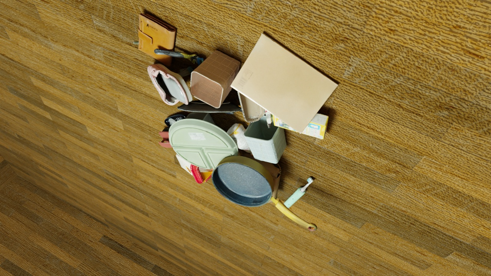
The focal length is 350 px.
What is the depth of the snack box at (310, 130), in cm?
90.6
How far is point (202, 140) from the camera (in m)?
1.081
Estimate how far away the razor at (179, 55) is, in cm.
96.2
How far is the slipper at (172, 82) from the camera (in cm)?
99.1
